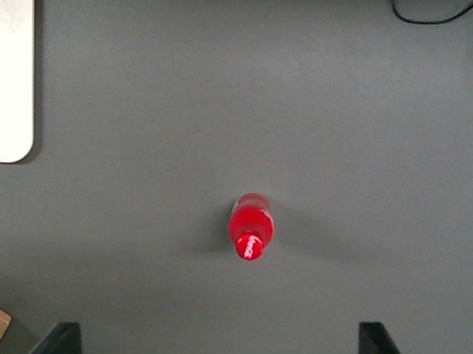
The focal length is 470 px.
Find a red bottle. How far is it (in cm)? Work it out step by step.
Pixel: (251, 227)
Edges: (229, 227), (273, 227)
Apparent span = 273 − 229 = 44 px
Physical span ≈ 4.8 cm
Distance = focal length × physical span ÷ apparent span = 470 × 4.8 ÷ 44 = 51.3 cm
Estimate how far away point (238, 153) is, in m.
0.640
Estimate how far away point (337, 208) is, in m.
0.647
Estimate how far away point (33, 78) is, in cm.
63.1
